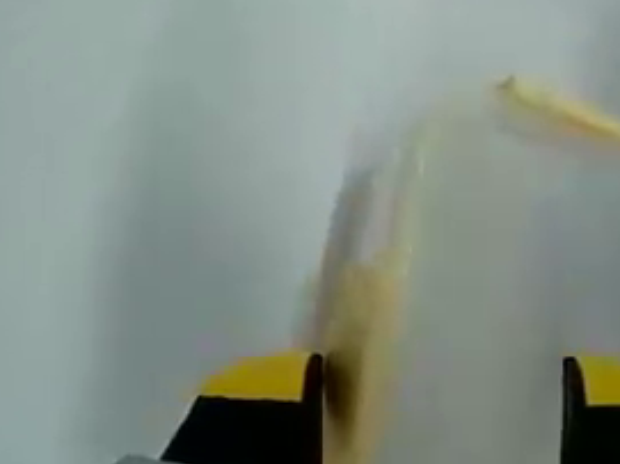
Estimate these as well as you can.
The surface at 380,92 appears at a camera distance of 194 mm.
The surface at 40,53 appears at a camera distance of 173 mm.
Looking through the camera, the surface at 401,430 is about 189 mm away.
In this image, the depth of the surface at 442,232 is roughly 195 mm.
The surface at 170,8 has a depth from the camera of 182 mm.
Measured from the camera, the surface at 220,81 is 185 mm away.
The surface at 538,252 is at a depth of 202 mm.
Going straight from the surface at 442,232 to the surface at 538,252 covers 49 mm.
